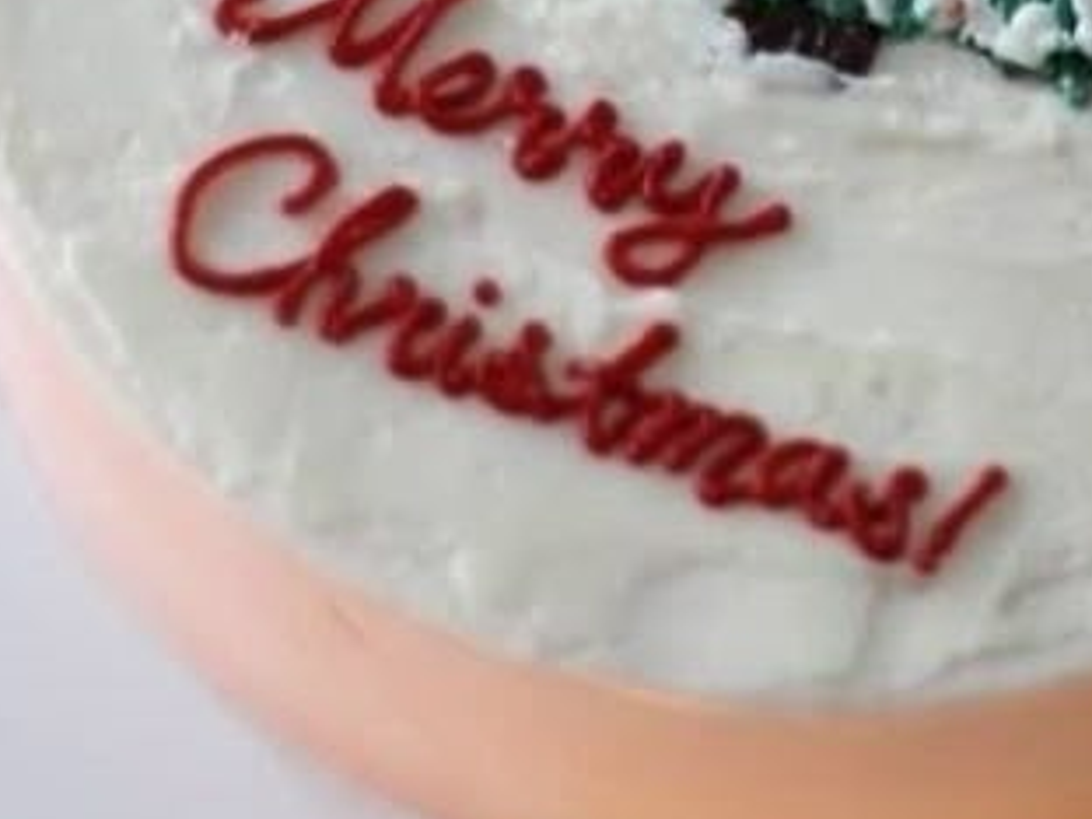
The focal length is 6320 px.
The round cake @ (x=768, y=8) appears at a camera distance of 573 mm.
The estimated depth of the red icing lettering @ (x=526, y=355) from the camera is 557 mm.
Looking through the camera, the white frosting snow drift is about 563 mm away.
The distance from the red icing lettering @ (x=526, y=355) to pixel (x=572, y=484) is 12 mm.
